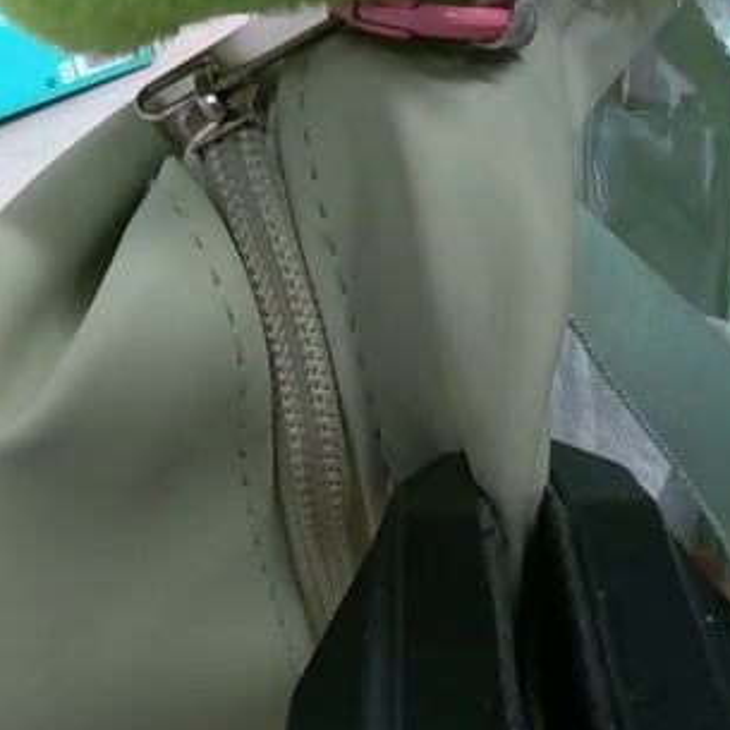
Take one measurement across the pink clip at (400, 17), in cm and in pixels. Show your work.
True size: about 1.6 cm
Edges: (331, 14), (508, 23)
Apparent size = sqrt((508 - 331)^2 + (23 - 14)^2) = 177 px
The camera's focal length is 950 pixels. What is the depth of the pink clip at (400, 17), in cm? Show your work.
Depth = focal length * true size / apparent size = 950 * 1.6 / 177 = 8.6 cm
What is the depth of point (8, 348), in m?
0.099
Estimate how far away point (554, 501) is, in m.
0.080
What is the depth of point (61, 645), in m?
0.102
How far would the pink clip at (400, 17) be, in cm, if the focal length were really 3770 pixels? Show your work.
Depth = focal length * true size / apparent size = 3770 * 1.6 / 177 = 34.1 cm
